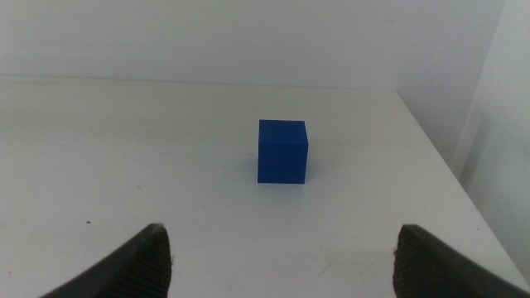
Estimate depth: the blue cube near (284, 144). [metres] Approximately 0.374 m.
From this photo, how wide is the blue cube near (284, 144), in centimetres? I'd estimate 5.0 cm.
